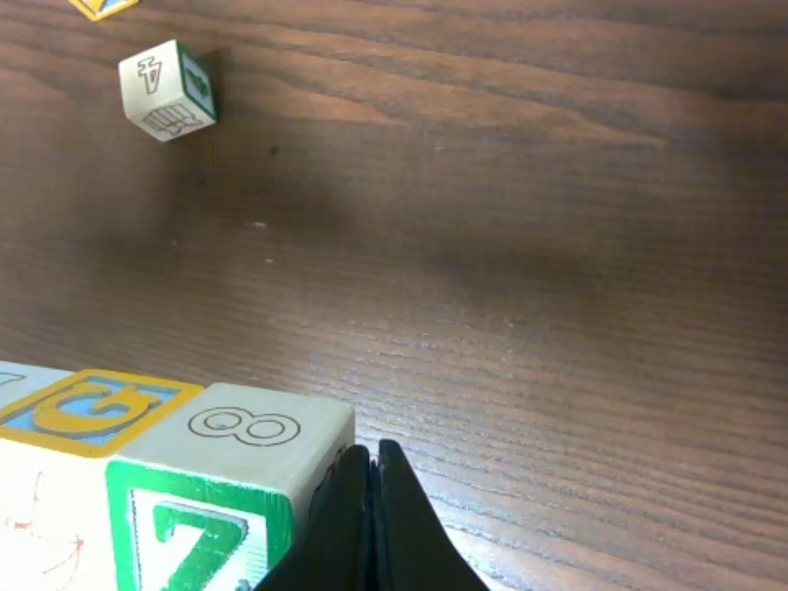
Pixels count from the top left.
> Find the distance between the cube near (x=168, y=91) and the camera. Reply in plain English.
The z-distance from the camera to the cube near (x=168, y=91) is 9.0 inches.
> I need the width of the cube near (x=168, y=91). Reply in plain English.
The breadth of the cube near (x=168, y=91) is about 1.7 inches.
